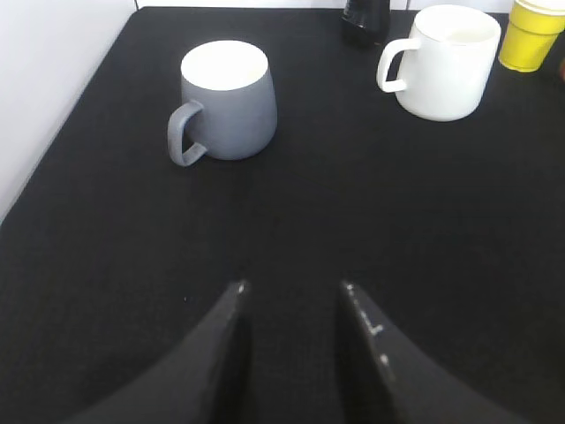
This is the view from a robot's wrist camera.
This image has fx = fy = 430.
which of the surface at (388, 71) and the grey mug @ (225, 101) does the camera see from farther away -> the surface at (388, 71)
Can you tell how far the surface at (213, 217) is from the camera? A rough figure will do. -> ~0.36 metres
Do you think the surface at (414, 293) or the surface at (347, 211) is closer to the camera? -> the surface at (414, 293)
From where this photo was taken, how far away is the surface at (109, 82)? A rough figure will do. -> ~0.50 metres
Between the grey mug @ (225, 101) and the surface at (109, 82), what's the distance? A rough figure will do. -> ~0.20 metres
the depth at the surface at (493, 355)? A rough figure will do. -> ~0.28 metres
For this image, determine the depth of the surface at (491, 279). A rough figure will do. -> ~0.32 metres
